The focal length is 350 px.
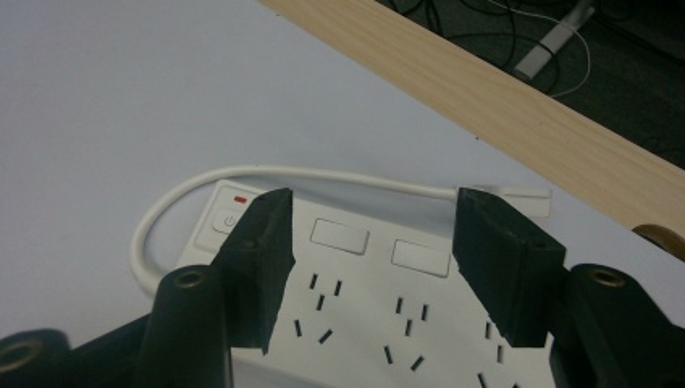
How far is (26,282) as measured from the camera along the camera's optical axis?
7.78 inches

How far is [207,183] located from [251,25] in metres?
0.157

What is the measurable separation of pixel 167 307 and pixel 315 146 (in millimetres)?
194

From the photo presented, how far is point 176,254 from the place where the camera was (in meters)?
0.206

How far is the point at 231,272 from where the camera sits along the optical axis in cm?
7.0

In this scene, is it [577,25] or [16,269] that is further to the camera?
[577,25]

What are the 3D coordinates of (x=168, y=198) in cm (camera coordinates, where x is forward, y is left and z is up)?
(21.8, 10.8, -0.3)

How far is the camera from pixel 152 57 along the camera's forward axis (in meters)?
0.280

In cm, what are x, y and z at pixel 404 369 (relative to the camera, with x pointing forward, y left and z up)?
(16.0, -2.9, -8.1)

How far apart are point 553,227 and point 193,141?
24.7 centimetres

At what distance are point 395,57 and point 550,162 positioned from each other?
6.23 inches

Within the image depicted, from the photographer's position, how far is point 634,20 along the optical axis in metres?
1.385

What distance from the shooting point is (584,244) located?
21.8 cm

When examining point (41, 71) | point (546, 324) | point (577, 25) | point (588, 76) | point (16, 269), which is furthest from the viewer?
point (577, 25)

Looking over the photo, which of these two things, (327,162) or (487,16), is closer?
(327,162)

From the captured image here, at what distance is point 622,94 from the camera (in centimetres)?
120.3

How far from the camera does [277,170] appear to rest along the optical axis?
0.720 ft

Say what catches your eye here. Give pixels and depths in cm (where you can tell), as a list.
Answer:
- white cord (157, 207)
- switch (225, 219): 18.9 cm
- strip (364, 316): 17.1 cm
